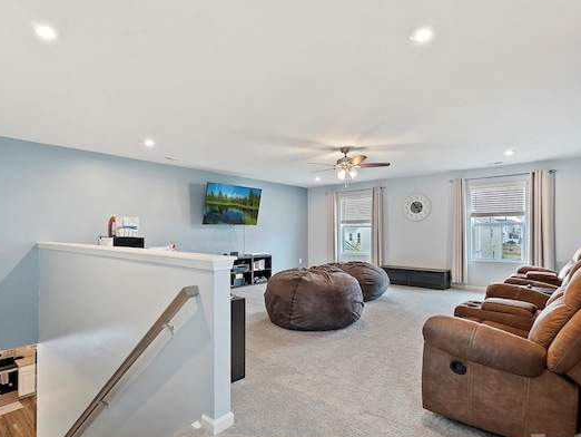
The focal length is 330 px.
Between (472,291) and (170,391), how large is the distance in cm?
644

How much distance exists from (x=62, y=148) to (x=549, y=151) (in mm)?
7628

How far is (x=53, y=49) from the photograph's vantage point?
2.31 m

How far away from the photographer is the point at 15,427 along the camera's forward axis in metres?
5.10

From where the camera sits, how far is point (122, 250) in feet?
9.07

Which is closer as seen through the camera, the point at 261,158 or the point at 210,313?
the point at 210,313

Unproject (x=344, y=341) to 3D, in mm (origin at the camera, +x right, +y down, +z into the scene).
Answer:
(621, 1421, 3693)

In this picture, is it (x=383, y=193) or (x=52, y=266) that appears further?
(x=383, y=193)

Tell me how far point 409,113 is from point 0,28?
3.41 m

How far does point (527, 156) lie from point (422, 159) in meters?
1.71

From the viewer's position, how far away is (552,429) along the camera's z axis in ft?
5.56

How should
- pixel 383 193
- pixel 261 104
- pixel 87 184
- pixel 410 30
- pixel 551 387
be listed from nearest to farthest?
pixel 551 387 < pixel 410 30 < pixel 261 104 < pixel 87 184 < pixel 383 193

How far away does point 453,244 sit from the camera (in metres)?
6.98

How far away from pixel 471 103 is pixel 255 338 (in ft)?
11.2

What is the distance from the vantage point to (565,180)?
5.90m

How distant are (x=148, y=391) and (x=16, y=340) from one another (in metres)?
3.53

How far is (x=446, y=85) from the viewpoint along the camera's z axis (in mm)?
2869

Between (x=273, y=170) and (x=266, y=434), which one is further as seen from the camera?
(x=273, y=170)

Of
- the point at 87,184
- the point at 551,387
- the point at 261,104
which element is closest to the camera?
the point at 551,387

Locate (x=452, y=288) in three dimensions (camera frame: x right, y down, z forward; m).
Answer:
(3.51, 1.52, 7.00)

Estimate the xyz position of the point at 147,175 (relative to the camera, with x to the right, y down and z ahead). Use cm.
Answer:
(-265, -78, 606)

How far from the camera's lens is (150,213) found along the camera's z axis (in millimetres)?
6078

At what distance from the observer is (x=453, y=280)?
7.00m
